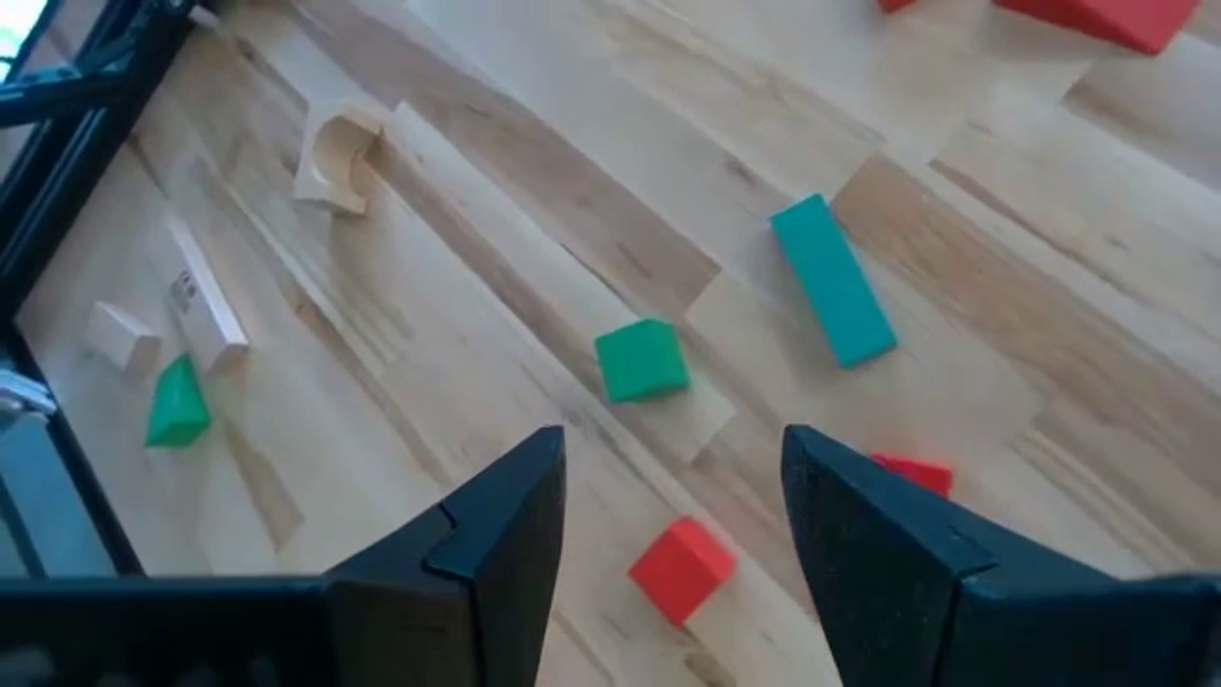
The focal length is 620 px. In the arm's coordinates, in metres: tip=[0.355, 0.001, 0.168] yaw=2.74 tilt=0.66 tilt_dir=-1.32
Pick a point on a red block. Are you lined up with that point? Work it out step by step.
Red block: at (680, 571)
Spot straight below the gripper: (819, 442)
Offset right in the picture ≈ -0.054 m
Offset up in the picture ≈ -0.054 m
Picture right, in the arm's axes = (cos(yaw), sin(yaw)) = (cos(2.74), sin(2.74)) = (-0.920, 0.391)
Picture up, in the arm's axes = (-sin(yaw), cos(yaw)) = (-0.391, -0.920)
Move = offset right × picture right + offset up × picture up = -0.054 × (-0.920, 0.391) + (-0.054) × (-0.391, -0.920) = (0.071, 0.029) m
Target = tip + move = (0.355, 0.001) + (0.071, 0.029) = (0.426, 0.030) m
Length of the move = √(0.071² + 0.029²) = 0.077 m
Lined up (within 0.02 m)? 0.077 ≥ 0.02, so no
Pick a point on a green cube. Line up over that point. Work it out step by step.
Green cube: at (641, 363)
Spot straight below the gripper: (819, 442)
Offset right in the picture ≈ -0.070 m
Offset up in the picture ≈ 0.033 m
Picture right, in the arm's axes = (cos(yaw), sin(yaw)) = (cos(2.74), sin(2.74)) = (-0.920, 0.391)
Picture up, in the arm's axes = (-sin(yaw), cos(yaw)) = (-0.391, -0.920)
Move = offset right × picture right + offset up × picture up = -0.070 × (-0.920, 0.391) + 0.033 × (-0.391, -0.920) = (0.051, -0.058) m
Target = tip + move = (0.355, 0.001) + (0.051, -0.058) = (0.406, -0.057) m
Length of the move = √(0.051² + (-0.058)²) = 0.077 m
Lined up before the move (within 0.02 m)? 0.077 ≥ 0.02, so no
